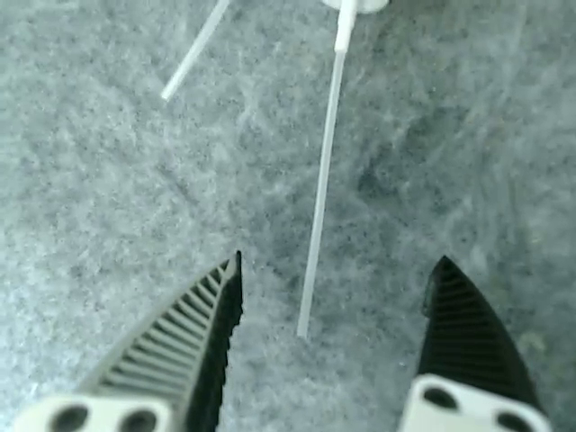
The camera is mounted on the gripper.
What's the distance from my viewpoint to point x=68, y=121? 143 millimetres.
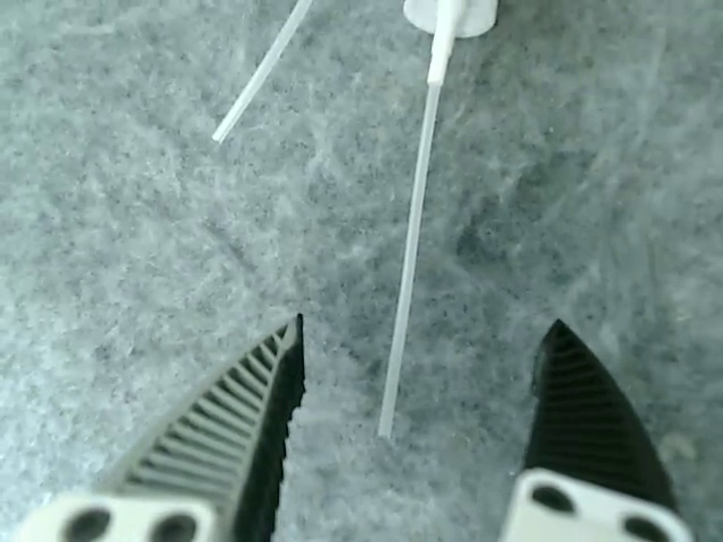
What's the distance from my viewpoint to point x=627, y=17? 126 millimetres.
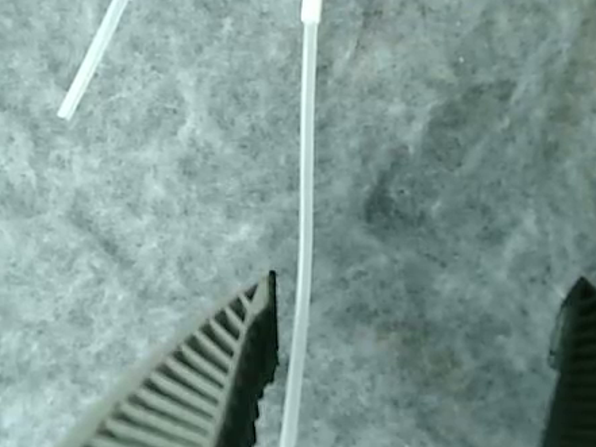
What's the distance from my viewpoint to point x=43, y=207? 147 millimetres.
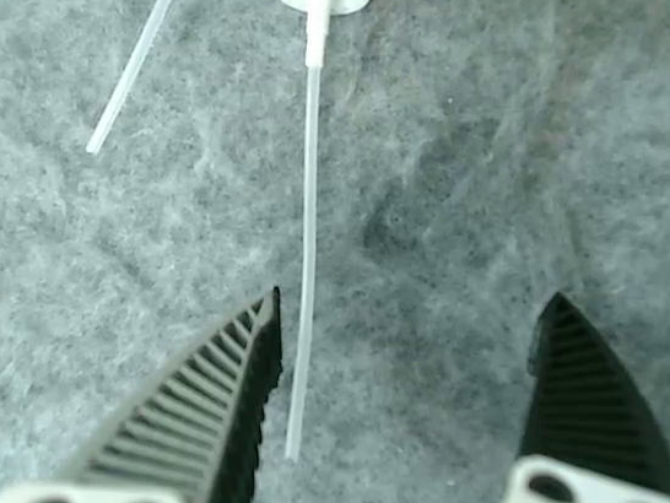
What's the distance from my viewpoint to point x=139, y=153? 141 millimetres.
